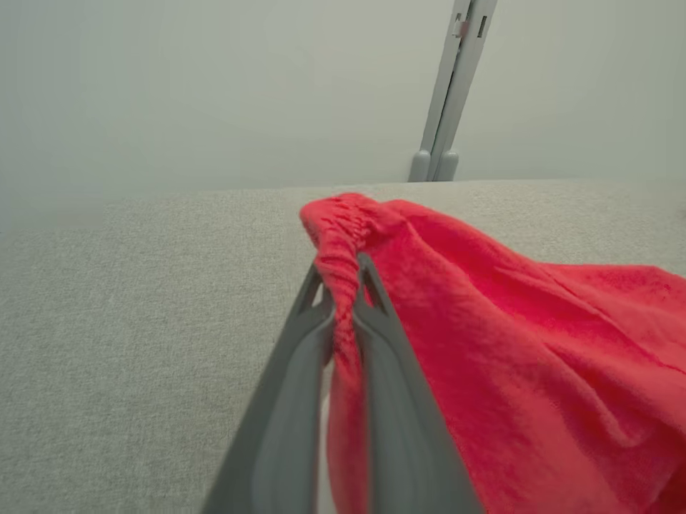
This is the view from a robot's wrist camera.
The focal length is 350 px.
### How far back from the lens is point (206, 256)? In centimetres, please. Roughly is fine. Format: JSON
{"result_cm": 29}

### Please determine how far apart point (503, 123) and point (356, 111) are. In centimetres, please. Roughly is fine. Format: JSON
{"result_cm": 34}

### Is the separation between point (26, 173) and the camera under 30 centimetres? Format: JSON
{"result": false}

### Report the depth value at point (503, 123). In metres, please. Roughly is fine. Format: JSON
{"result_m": 0.76}

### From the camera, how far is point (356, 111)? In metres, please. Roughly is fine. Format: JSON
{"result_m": 0.68}

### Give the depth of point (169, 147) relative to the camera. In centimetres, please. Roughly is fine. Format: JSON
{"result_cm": 64}

